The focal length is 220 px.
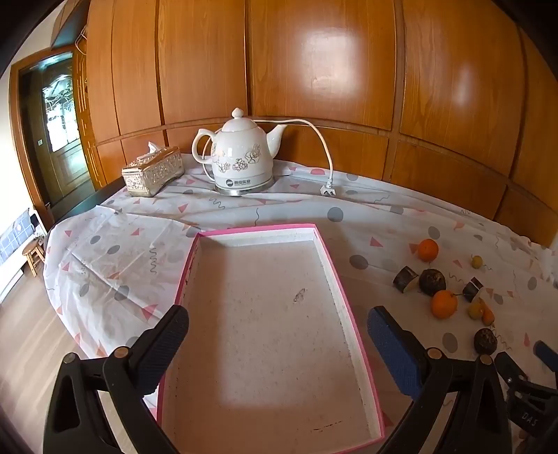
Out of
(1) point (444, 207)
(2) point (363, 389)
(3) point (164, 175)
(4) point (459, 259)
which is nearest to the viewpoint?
(2) point (363, 389)

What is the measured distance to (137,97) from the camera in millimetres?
580

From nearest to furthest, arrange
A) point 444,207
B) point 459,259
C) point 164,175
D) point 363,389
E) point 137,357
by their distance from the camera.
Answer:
1. point 137,357
2. point 363,389
3. point 459,259
4. point 444,207
5. point 164,175

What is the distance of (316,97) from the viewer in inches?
16.85

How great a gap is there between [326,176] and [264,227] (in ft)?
0.890

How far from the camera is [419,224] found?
0.369 metres

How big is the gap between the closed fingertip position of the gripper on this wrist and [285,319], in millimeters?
113

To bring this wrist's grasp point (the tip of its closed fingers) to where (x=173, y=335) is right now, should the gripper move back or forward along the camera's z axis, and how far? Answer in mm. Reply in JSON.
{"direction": "back", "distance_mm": 45}

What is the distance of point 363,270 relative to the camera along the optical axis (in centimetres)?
29.1

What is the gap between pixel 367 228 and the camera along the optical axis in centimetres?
37.0

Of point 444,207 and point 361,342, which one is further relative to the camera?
point 444,207

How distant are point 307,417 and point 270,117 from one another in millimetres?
612

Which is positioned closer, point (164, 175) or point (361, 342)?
point (361, 342)

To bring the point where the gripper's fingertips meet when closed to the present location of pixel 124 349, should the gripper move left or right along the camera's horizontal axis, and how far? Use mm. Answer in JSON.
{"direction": "left", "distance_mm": 60}

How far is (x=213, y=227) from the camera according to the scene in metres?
0.377

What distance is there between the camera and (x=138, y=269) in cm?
29.8

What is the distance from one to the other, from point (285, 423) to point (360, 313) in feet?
0.502

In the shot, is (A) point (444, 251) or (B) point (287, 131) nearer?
(A) point (444, 251)

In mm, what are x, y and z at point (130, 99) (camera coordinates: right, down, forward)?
(-627, -616, 593)

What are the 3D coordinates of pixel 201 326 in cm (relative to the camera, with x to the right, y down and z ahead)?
(-8.6, 9.5, 22.2)

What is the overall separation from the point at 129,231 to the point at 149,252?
0.118 metres

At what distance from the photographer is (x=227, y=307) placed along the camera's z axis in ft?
0.801

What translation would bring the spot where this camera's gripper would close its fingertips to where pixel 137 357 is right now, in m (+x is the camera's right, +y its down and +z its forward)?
(-0.052, 0.008, -0.072)

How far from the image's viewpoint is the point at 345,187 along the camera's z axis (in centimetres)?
50.2

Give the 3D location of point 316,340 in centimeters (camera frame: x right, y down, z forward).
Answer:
(4.2, 10.3, 20.9)

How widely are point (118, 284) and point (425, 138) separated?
69.4 centimetres

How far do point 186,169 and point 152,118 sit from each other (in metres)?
0.305
